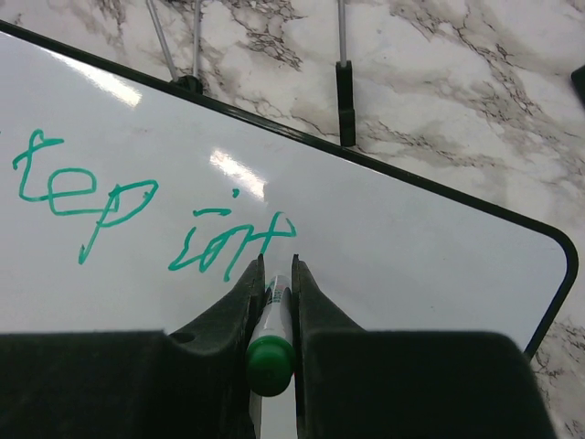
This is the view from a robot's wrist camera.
Query: If I'm looking through this camera, how far away is the marker seen at [271, 320], in cm? A rough figure will do.
Result: Roughly 9 centimeters.
Query: Give me the depth of the spot at pixel [310, 151]. (in cm) A rough figure will do.
Result: About 20 centimeters from the camera.
Query: Under 10 centimeters from the camera, the spot at pixel [267, 342]? True or false?
Result: true
